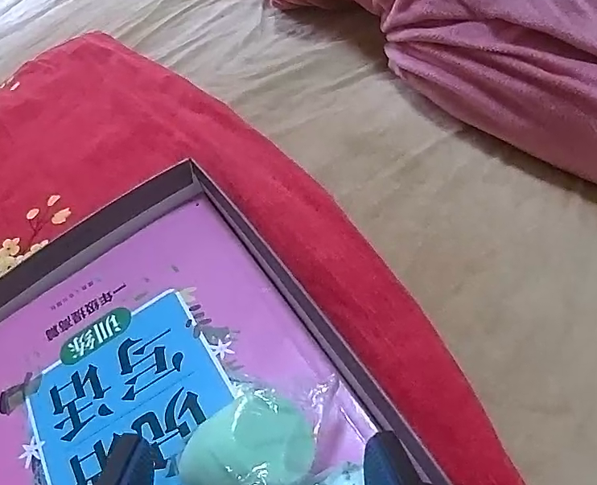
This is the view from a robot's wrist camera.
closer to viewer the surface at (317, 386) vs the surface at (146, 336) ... The surface at (317, 386)
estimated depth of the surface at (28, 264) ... 28.6 centimeters
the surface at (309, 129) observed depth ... 36.3 centimeters
